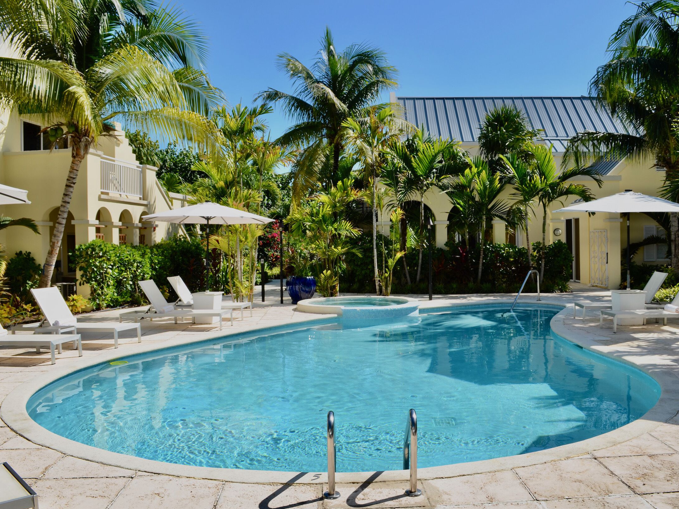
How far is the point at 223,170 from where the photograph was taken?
16082 millimetres

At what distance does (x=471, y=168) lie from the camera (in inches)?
678

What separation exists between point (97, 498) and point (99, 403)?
3.45 m

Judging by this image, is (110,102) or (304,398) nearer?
(304,398)

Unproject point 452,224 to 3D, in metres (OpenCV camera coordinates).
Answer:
(3.92, -1.03, 18.87)

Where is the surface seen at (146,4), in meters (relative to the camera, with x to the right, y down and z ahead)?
(-4.66, -6.06, 13.57)

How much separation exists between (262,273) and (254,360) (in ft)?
21.0

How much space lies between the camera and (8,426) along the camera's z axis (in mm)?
5350

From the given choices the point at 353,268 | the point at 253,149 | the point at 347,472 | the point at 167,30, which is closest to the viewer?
the point at 347,472

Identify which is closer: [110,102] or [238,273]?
[110,102]

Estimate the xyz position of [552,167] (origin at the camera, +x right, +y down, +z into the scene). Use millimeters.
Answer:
(6531, -2664, 16630)

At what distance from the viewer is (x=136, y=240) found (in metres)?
19.4

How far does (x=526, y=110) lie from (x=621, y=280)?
42.9ft

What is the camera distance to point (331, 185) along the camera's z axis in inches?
775

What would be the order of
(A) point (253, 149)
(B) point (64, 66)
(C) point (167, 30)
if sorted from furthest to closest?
(A) point (253, 149) → (C) point (167, 30) → (B) point (64, 66)

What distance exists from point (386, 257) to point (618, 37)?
934 cm

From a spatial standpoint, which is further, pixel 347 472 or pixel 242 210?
pixel 242 210

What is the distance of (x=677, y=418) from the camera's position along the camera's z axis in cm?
500

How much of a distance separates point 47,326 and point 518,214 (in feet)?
45.0

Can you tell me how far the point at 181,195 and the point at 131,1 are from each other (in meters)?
9.09

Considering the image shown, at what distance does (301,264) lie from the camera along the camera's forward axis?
697 inches

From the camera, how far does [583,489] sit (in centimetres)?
365

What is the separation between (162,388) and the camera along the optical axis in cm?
754
